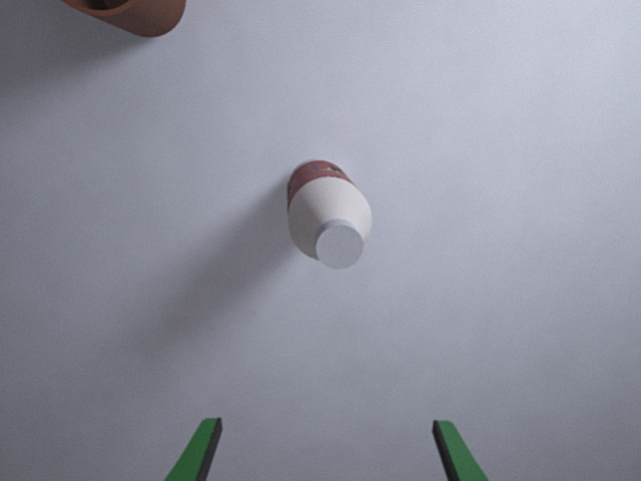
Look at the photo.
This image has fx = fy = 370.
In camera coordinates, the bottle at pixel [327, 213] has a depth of 250 millimeters.
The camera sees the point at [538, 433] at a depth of 545 millimeters.
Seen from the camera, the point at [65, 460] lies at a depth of 482 millimeters.
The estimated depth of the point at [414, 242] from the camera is 418 millimeters.
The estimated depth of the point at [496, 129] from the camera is 382 millimeters.
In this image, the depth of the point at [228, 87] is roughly 345 millimeters.
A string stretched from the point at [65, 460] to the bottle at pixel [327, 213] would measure 504 millimeters.
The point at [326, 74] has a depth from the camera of 348 millimeters.
